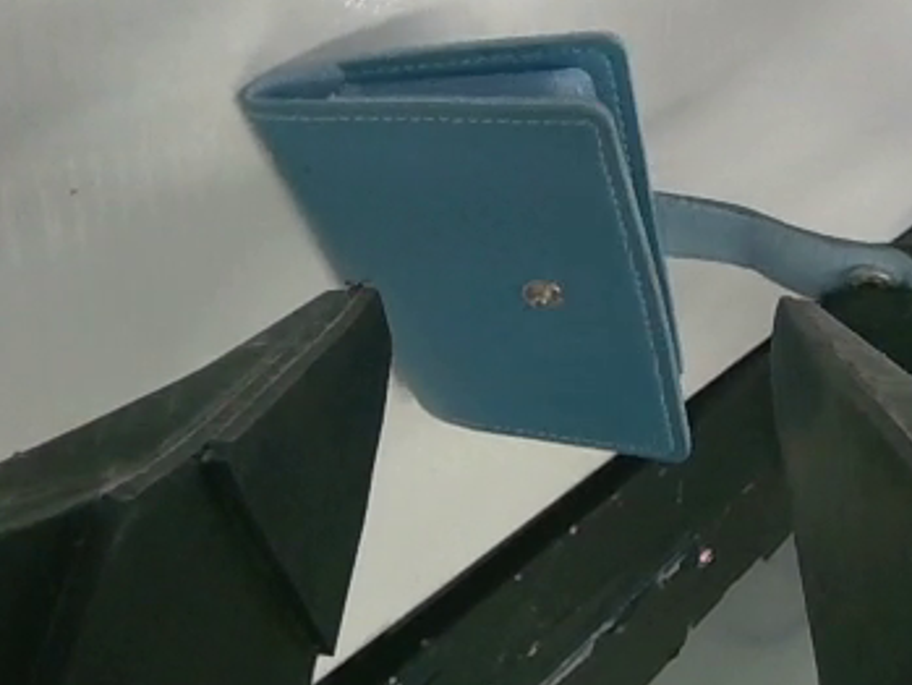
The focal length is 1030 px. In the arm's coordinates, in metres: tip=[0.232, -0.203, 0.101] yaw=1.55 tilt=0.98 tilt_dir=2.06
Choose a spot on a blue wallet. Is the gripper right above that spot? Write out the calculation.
Blue wallet: at (466, 179)
Where the gripper would land: (206, 142)
Error right in the picture: about 0.025 m
Error up in the picture: about -0.003 m
Picture right, in the arm's axes = (cos(yaw), sin(yaw)) = (cos(1.55), sin(1.55)) = (0.021, 1.000)
Picture up, in the arm's axes = (-sin(yaw), cos(yaw)) = (-1.000, 0.021)
Move = error right * picture right + error up * picture up = 0.025 * (0.021, 1.000) + (-0.003) * (-1.000, 0.021) = (0.004, 0.025) m
Goal = tip + move = (0.232, -0.203) + (0.004, 0.025) = (0.236, -0.178) m
Length of the move = sqrt(0.004^2 + 0.025^2) = 0.025 m
Lined up (within 0.02 m)? 0.025 >= 0.02, so no
